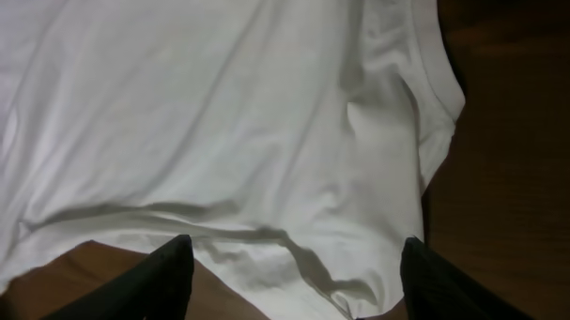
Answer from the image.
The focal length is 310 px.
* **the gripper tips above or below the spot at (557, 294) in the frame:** above
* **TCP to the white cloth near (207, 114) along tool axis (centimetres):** 17
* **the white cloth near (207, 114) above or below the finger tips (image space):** above
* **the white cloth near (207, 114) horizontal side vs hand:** left
